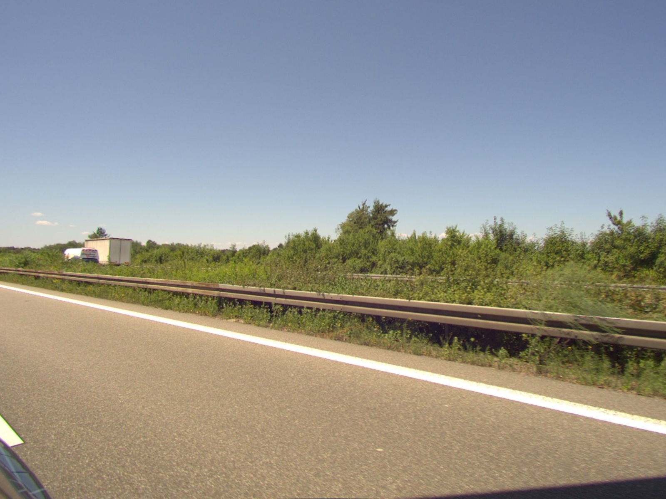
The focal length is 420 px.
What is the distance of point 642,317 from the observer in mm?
4744

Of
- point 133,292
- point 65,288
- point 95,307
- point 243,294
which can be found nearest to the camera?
point 243,294

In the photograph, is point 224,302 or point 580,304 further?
point 224,302

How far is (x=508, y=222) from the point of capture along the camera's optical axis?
33.0 metres

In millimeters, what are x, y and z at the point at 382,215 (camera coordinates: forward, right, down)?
(58105, 6999, -4696)

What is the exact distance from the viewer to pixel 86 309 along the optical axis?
11.3 m

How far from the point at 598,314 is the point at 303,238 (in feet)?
129

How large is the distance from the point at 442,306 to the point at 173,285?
8350 mm

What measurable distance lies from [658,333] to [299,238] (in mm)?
40176

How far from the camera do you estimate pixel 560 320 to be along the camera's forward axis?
5.19 meters

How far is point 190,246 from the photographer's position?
65.3m

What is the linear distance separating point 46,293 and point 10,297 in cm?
156

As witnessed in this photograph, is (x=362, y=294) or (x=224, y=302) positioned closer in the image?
(x=362, y=294)

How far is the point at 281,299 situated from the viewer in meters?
8.56

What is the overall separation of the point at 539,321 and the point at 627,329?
917 millimetres

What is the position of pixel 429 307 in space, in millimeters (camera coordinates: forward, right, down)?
(6315, 1467, 856)

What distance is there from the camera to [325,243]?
42.8 meters

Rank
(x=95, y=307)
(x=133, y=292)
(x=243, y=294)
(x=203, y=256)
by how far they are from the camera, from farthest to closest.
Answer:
(x=203, y=256) → (x=133, y=292) → (x=95, y=307) → (x=243, y=294)

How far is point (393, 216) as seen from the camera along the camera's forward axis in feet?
193

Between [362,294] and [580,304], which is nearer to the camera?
[580,304]

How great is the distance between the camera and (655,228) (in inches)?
1056

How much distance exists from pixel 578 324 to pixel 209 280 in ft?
29.7

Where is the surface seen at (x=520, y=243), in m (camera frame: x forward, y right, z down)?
(32.71, 14.75, -0.46)
